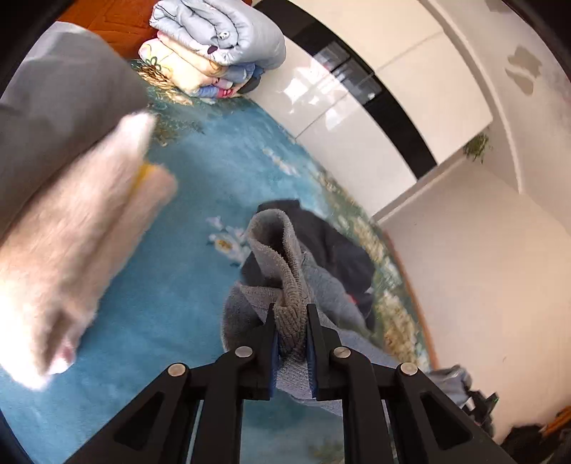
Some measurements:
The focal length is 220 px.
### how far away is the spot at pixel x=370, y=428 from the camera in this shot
Around 1.6 inches

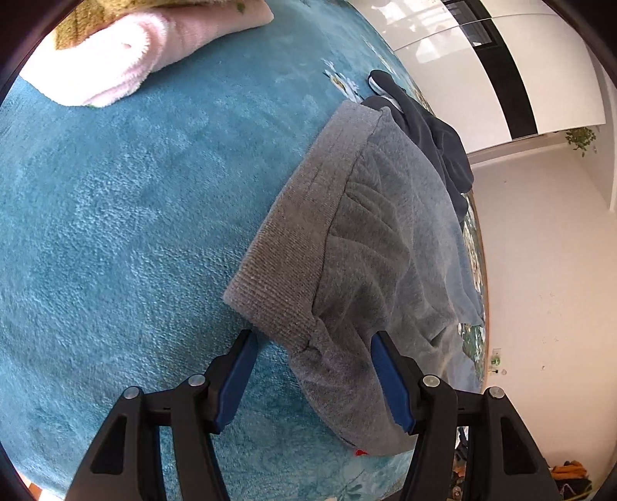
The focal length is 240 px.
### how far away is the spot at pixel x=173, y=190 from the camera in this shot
Around 3.9 inches

